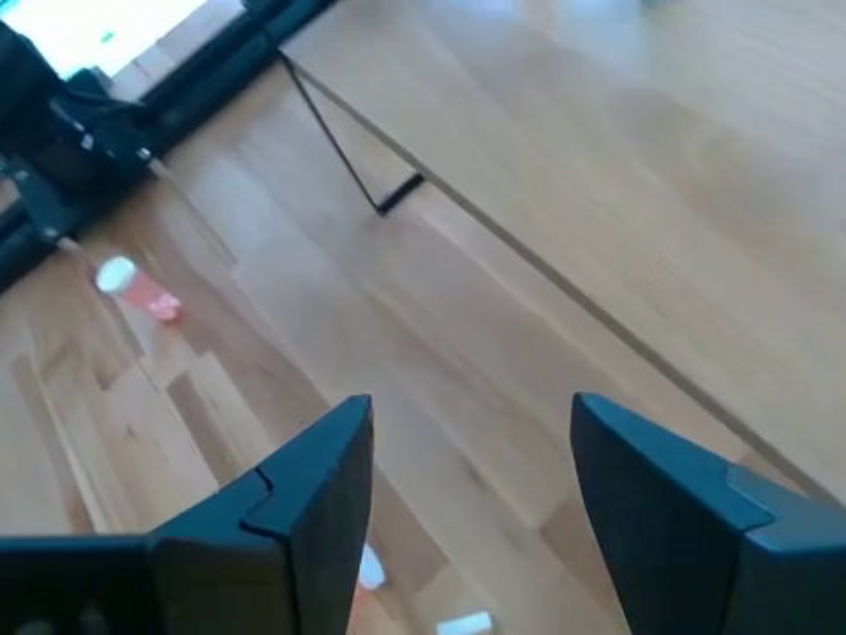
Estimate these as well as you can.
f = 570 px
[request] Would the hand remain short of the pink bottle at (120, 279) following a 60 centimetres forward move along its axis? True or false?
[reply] False.
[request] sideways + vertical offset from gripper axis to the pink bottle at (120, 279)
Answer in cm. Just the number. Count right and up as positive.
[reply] [-22.5, -5.8]
